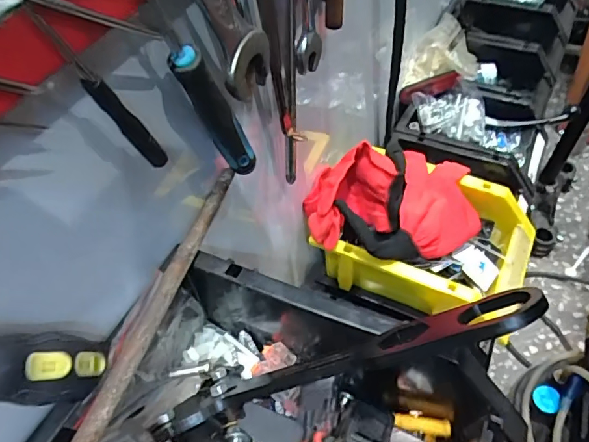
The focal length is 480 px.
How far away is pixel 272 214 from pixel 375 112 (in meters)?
0.309

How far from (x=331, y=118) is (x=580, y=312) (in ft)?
1.902

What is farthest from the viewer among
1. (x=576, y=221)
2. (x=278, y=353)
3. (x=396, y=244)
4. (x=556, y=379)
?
(x=576, y=221)

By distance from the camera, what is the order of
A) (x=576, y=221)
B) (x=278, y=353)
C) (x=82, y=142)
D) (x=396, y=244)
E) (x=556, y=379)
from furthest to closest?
(x=576, y=221)
(x=556, y=379)
(x=396, y=244)
(x=278, y=353)
(x=82, y=142)

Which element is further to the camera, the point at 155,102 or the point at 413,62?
the point at 413,62

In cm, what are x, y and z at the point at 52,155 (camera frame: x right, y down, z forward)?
(-8.0, -2.2, 15.9)

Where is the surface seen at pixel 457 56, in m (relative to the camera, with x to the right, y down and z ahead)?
(0.203, -0.205, 0.601)

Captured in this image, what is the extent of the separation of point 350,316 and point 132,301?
0.336 feet

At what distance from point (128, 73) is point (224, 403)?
144 millimetres

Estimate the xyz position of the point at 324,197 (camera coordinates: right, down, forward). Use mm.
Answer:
(24, -19, 380)

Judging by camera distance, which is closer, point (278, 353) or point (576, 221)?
point (278, 353)

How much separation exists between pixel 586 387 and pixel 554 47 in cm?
53.6

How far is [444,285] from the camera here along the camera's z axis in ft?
1.246

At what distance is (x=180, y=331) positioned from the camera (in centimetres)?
25.1

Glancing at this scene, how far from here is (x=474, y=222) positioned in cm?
42.5

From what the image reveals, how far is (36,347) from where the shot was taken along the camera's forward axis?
160 millimetres

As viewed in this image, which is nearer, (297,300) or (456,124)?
(297,300)

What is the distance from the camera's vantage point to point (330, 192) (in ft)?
1.239

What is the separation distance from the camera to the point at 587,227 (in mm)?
973

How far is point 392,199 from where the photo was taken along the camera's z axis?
39.3cm

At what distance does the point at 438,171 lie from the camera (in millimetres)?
438

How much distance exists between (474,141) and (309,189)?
310 mm

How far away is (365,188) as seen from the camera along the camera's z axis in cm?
42.8
